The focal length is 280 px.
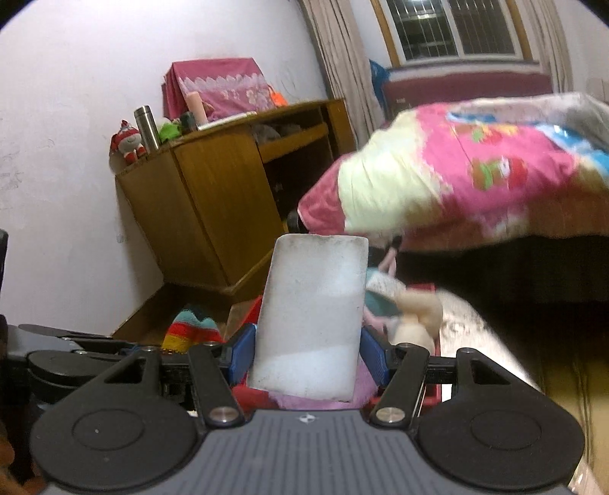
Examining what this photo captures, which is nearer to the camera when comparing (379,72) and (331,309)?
(331,309)

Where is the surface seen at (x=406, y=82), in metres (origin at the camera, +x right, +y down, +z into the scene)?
(0.929, -1.701, 2.134)

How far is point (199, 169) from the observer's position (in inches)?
30.81

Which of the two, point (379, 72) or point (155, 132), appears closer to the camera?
point (155, 132)

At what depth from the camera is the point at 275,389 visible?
123 millimetres

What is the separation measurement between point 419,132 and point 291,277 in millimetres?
769

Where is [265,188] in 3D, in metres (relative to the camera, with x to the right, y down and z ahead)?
(-0.155, -0.290, 1.042)

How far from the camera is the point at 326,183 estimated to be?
0.575 meters

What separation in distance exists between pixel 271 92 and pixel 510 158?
1619mm

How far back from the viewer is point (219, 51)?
51.11 inches

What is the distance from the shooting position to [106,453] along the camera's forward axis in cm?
3.5

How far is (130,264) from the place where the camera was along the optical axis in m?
1.015

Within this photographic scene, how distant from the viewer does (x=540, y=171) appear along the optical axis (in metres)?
0.321

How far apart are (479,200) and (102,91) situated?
1347 mm

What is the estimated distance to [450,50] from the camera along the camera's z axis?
1.989 metres

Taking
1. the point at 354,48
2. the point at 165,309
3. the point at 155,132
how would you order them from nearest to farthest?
the point at 155,132
the point at 165,309
the point at 354,48

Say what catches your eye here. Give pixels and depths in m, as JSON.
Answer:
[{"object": "white sponge block", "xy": [314, 316], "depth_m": 0.136}]

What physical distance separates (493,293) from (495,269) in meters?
0.057
